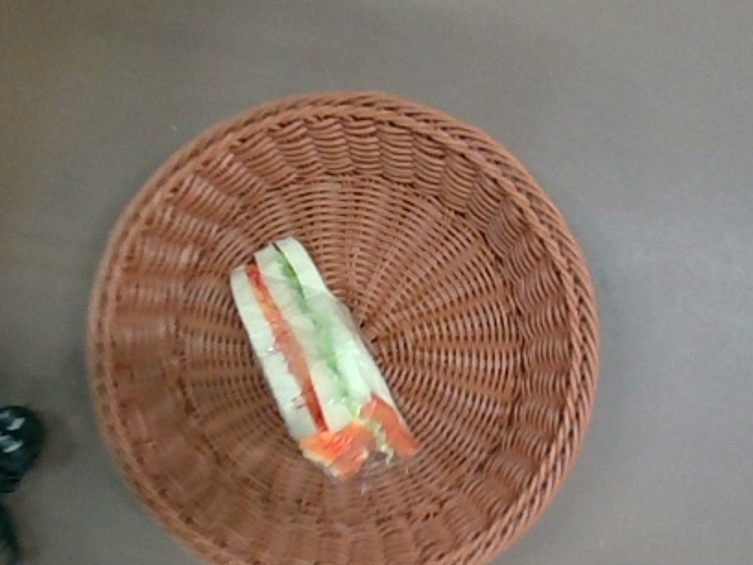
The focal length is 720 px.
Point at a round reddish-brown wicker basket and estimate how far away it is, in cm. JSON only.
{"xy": [453, 261], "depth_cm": 44.0}
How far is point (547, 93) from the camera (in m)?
0.442
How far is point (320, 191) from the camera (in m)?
0.439
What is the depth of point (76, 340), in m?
0.465
